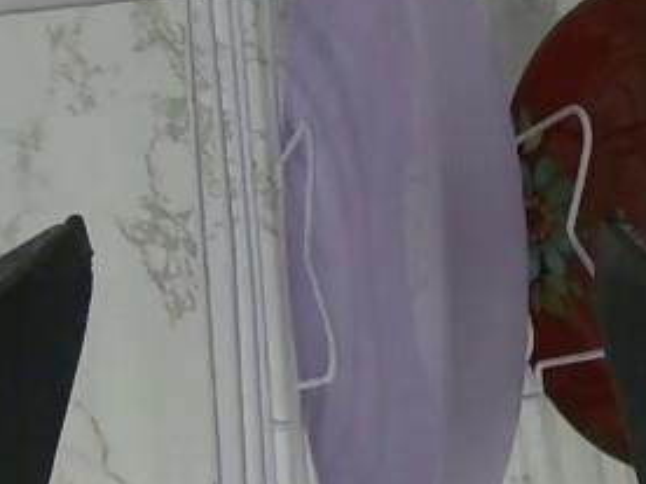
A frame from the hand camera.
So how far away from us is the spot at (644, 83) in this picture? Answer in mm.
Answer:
About 286 millimeters.
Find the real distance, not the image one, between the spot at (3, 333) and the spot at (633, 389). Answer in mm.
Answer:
About 85 millimeters.
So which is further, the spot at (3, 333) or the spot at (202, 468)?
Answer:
The spot at (202, 468).
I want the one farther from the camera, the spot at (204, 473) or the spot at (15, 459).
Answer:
The spot at (204, 473).
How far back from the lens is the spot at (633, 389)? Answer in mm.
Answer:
About 132 millimeters.
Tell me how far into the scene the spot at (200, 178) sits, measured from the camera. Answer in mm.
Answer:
About 377 millimeters.
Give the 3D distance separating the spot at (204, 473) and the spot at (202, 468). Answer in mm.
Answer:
About 2 millimeters.
